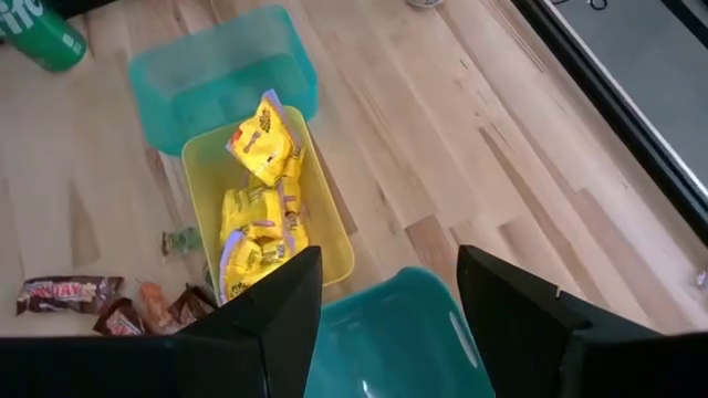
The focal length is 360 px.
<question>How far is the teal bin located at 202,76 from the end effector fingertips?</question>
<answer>roughly 0.439 meters</answer>
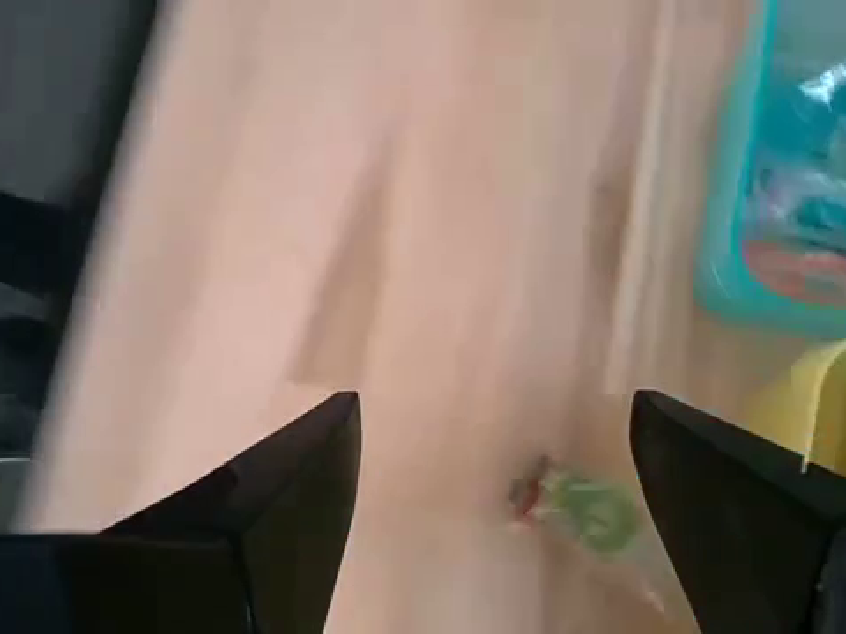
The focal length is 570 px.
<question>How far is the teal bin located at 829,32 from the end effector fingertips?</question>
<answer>roughly 0.195 meters</answer>
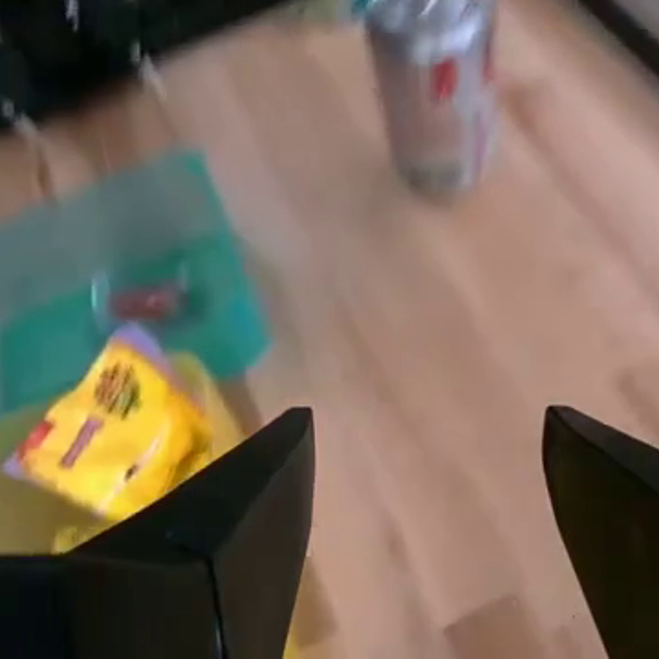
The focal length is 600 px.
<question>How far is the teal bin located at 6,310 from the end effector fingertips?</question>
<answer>roughly 0.376 meters</answer>
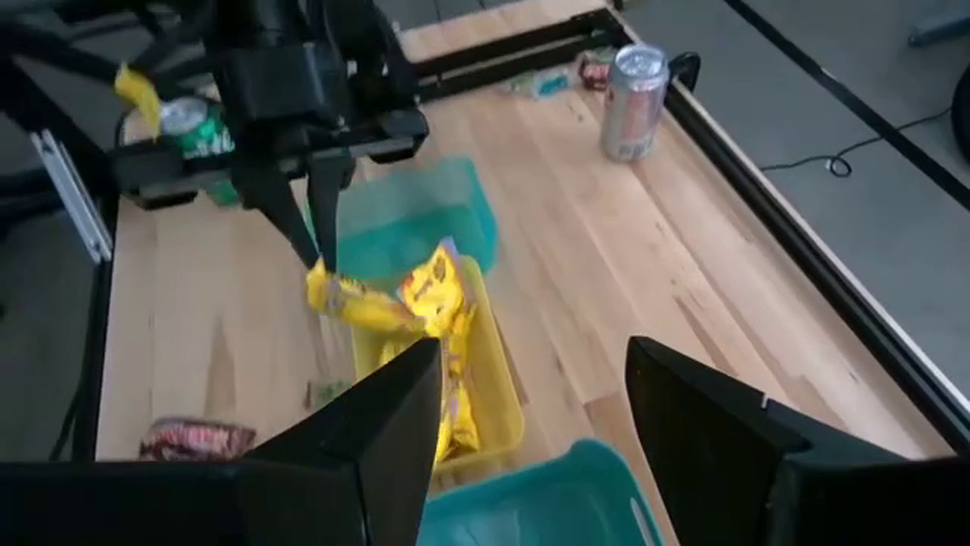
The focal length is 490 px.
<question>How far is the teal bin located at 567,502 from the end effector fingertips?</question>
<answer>roughly 0.350 meters</answer>
